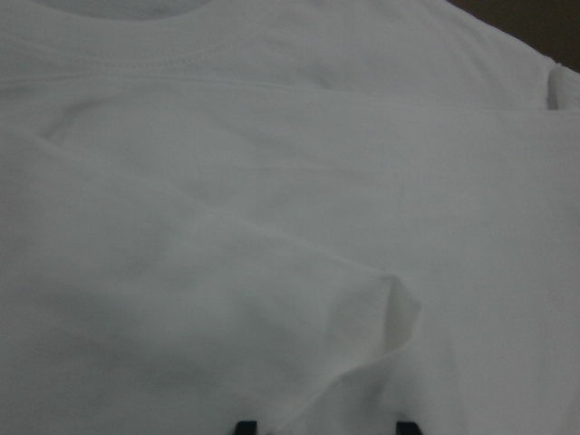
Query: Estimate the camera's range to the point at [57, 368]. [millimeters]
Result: 138 millimeters, roughly.
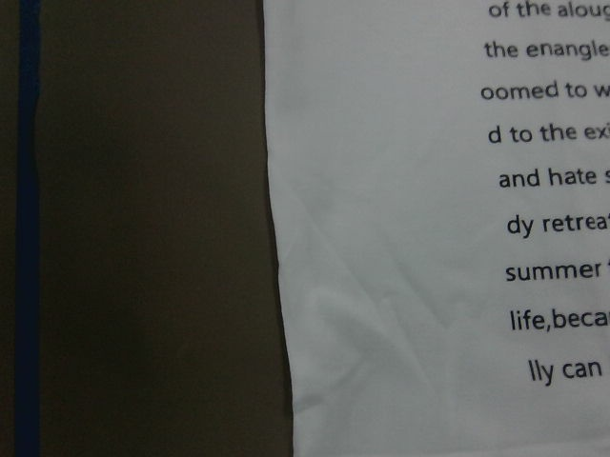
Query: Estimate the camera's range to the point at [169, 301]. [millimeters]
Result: 197 millimeters, roughly.
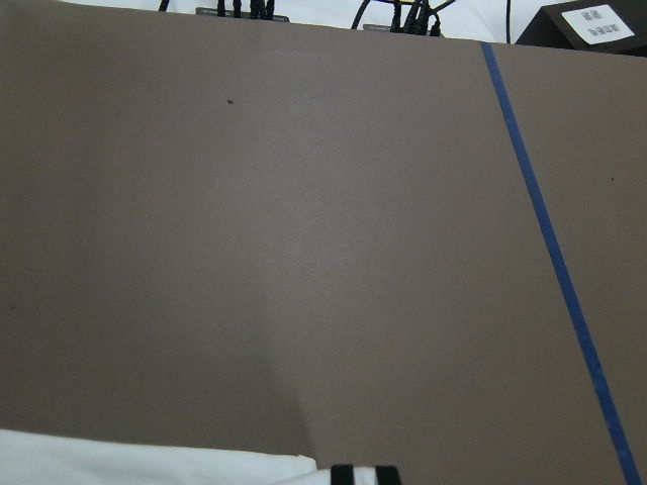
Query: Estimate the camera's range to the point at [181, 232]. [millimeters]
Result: 268 millimeters, roughly.
